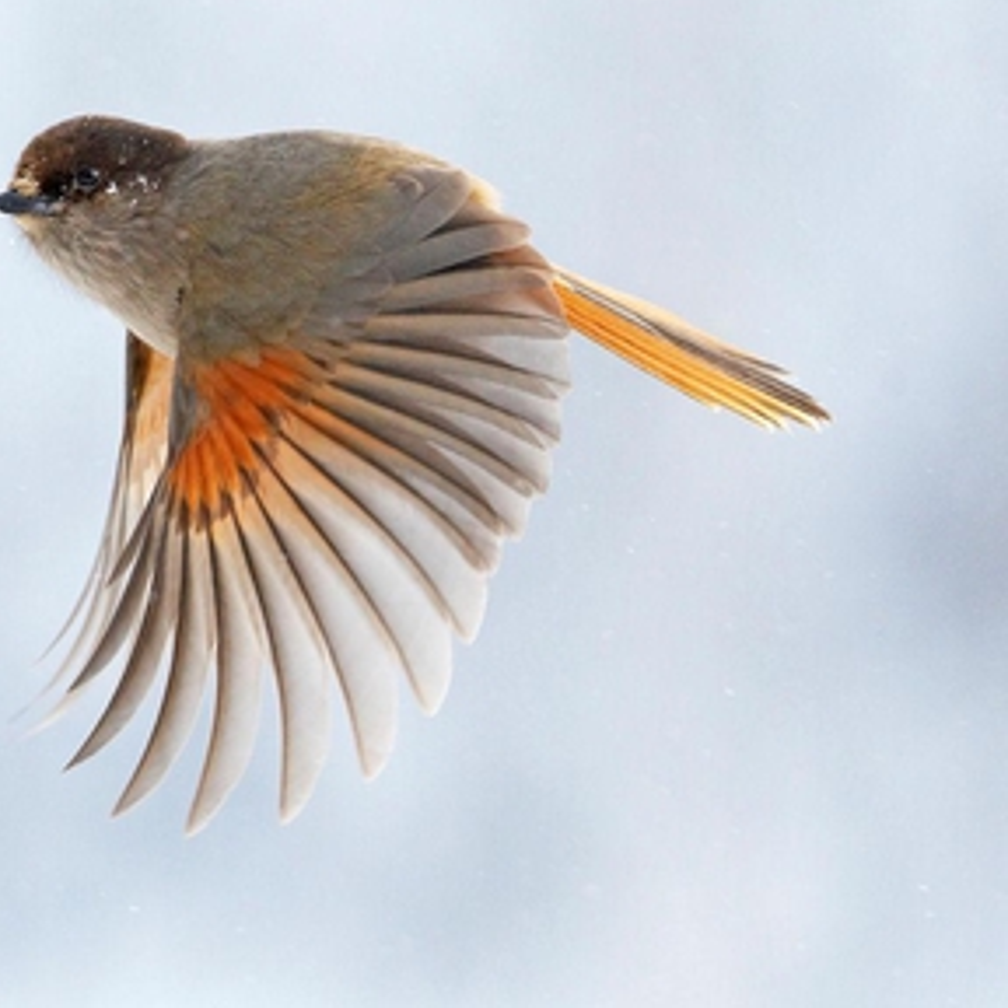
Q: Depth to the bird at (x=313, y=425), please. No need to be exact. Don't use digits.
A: ninety-three centimetres
